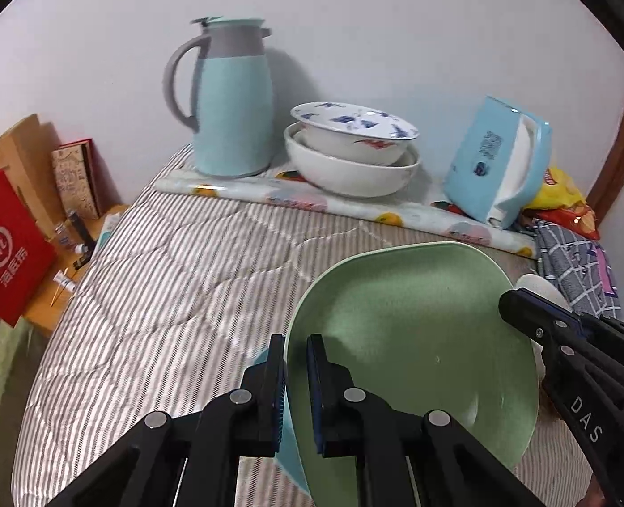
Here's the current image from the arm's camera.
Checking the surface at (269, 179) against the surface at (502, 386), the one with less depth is the surface at (502, 386).
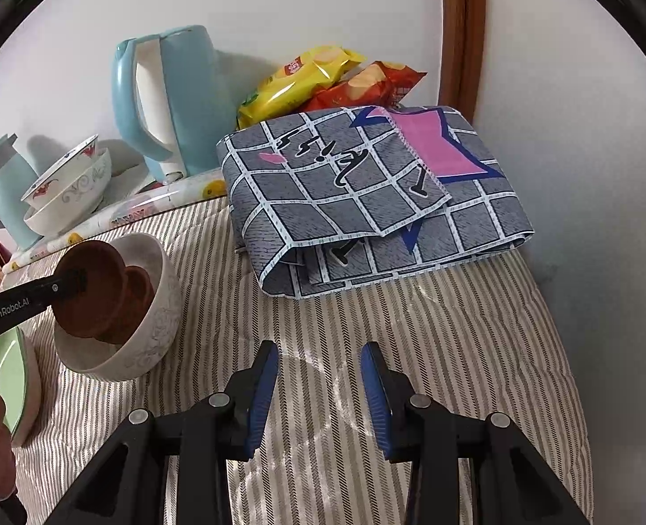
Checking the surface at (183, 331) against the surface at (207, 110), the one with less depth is the surface at (183, 331).
